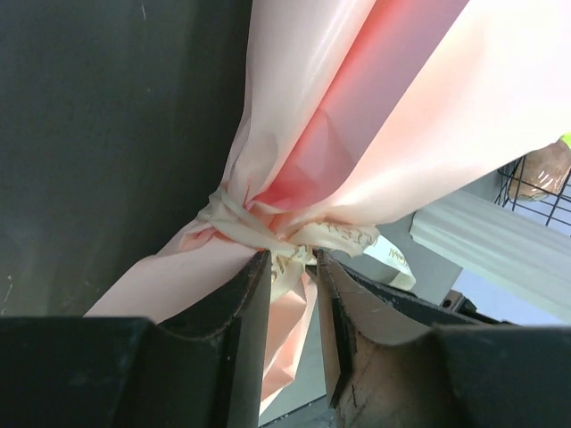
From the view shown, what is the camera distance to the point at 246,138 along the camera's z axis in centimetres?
12.9

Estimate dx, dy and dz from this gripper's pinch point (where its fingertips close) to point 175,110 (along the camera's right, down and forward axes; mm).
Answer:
(-52, -65, 4)

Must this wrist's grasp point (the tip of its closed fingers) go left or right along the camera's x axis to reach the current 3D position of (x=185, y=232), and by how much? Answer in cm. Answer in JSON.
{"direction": "left", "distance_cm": 4.4}

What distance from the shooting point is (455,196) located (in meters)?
0.407

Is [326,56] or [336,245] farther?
[336,245]

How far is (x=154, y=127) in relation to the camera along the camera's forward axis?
151 mm

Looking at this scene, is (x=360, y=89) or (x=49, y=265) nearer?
(x=360, y=89)

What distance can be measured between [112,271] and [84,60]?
95mm

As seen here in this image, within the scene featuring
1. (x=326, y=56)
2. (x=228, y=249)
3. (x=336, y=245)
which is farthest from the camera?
(x=336, y=245)

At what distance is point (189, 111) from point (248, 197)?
5.4 centimetres

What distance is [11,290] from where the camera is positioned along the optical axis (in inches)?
5.48

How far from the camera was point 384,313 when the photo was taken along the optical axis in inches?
3.20

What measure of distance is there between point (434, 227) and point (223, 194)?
0.329 metres

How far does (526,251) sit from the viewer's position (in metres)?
0.348

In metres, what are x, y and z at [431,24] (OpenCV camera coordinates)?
(0.043, -0.058, 0.106)

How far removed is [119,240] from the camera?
0.534 ft

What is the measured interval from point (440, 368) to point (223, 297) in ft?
0.226

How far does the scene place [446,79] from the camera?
0.440ft

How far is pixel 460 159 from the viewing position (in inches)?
6.03

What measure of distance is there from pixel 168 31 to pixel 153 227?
0.089 m

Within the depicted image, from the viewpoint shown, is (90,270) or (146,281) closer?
(146,281)

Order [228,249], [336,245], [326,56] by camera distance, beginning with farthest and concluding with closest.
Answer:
[336,245], [228,249], [326,56]

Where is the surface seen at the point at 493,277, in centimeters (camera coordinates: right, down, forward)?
(22.2, 6.9, 37.6)

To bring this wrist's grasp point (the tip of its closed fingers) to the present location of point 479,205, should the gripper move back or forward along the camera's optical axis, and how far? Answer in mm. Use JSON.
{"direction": "forward", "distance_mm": 243}

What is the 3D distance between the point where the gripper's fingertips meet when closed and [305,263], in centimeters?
1.7

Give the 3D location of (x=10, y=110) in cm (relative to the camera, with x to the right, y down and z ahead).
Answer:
(-9.2, -3.5, 11.4)
